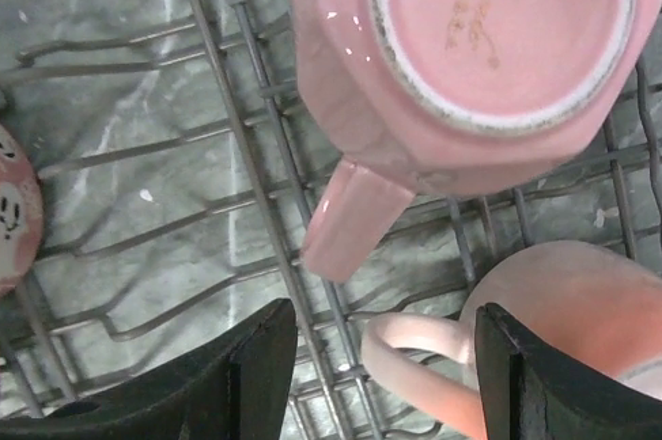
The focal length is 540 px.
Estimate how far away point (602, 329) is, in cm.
14.3
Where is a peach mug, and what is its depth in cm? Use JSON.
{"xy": [600, 307], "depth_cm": 15.1}
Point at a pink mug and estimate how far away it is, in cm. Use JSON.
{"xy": [466, 52], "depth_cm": 9.3}
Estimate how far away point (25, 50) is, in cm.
19.4
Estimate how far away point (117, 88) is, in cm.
20.1
